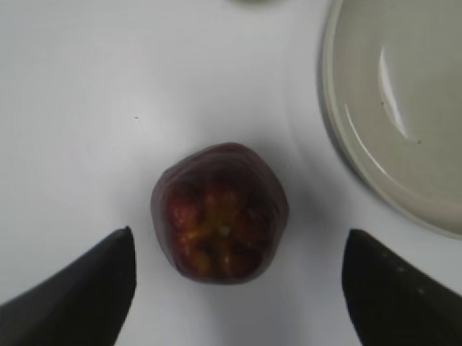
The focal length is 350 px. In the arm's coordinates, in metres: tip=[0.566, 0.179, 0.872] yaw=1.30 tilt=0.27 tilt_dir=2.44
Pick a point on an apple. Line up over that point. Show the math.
Apple: at (220, 212)
Going straight down, the gripper lands at: (228, 227)
Error right in the picture ~ -0.003 m
Error up in the picture ~ 0.006 m
Picture right, in the arm's axes = (cos(yaw), sin(yaw)) = (cos(1.30), sin(1.30)) = (0.267, 0.964)
Picture up, in the arm's axes = (-sin(yaw), cos(yaw)) = (-0.964, 0.267)
Move = error right * picture right + error up * picture up = -0.003 * (0.267, 0.964) + 0.006 * (-0.964, 0.267) = (-0.007, -0.001) m
Goal = tip + move = (0.566, 0.179) + (-0.007, -0.001) = (0.559, 0.178) m
Length of the move = sqrt((-0.007)**2 + (-0.001)**2) = 0.007 m
Lined up before moving (within 0.02 m)? 0.007 < 0.02, so yes
